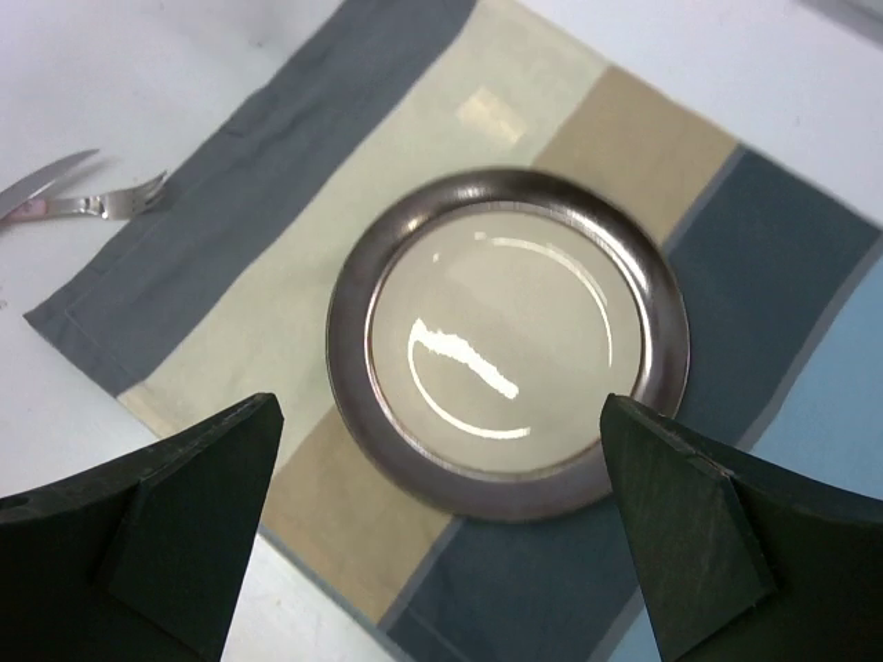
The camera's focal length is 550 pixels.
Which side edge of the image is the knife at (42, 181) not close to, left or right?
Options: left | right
right
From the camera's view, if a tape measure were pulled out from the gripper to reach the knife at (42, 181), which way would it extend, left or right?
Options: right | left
left
